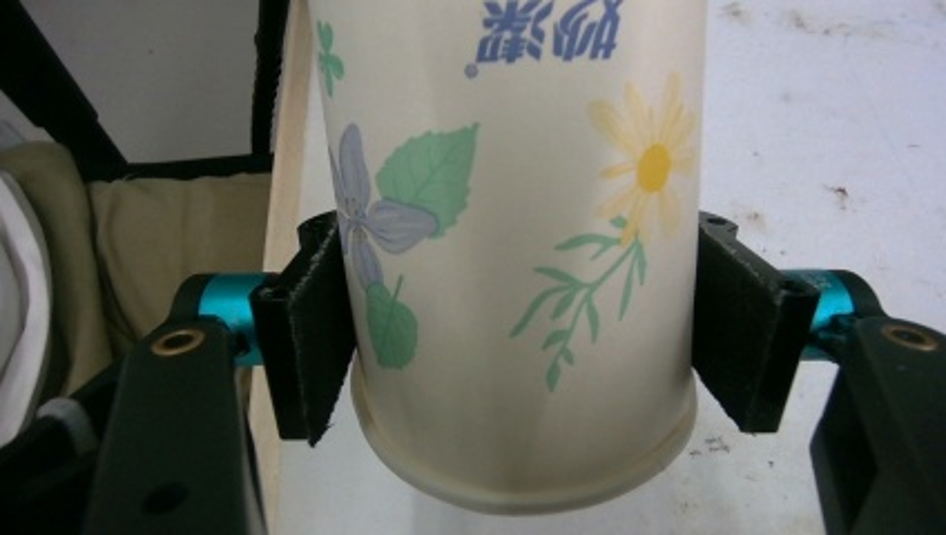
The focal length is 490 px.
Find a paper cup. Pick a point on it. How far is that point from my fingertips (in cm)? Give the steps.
Where the fingertips would meet: at (510, 295), depth ~ 11.2 cm
Paper cup: at (514, 105), depth ~ 6.5 cm
Forward = object depth - fingertip depth = 6.5 - 11.2 = -4.7 cm
Right of the fingertips ~ -0.3 cm
Down from the fingertips ~ -2.8 cm
Distance = sqrt(forward**2 + right**2 + down**2) = sqrt((-4.7)**2 + (-0.3)**2 + (-2.8)**2) = 5.5 cm
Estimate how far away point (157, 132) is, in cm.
101.3
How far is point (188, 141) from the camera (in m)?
1.01
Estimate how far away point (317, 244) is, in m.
0.09
